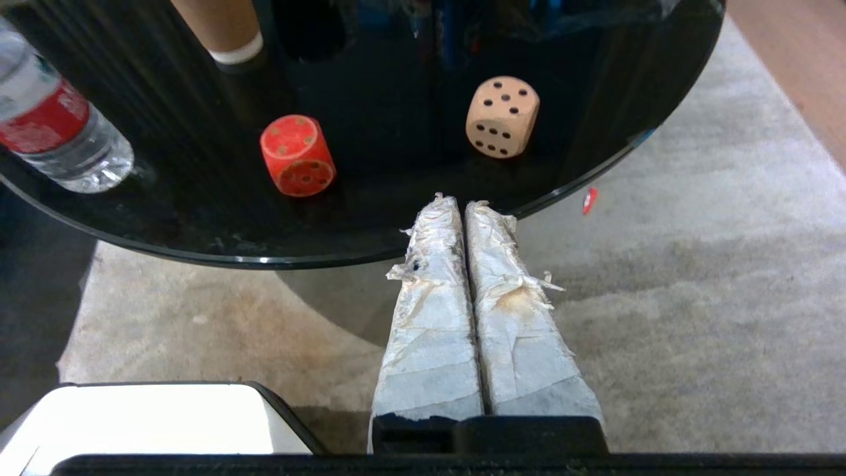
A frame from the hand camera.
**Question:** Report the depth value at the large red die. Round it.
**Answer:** 0.33 m.

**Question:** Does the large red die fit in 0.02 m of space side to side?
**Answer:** No.

